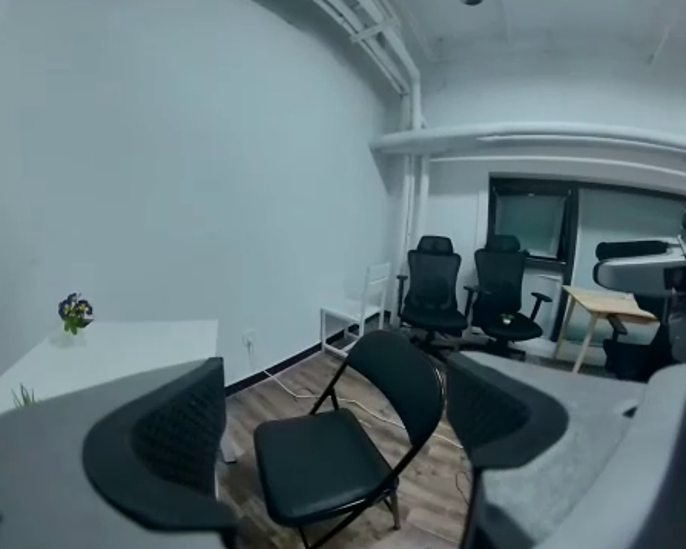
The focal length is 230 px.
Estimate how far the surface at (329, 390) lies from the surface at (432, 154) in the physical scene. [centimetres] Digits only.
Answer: 250.8
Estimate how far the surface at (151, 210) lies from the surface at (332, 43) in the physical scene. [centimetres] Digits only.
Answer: 204.0
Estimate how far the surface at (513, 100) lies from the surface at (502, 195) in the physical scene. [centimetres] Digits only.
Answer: 103.7
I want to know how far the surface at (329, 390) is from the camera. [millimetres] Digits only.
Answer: 885
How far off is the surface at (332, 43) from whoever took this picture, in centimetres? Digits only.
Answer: 147.0
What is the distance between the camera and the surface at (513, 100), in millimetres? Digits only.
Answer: 1603
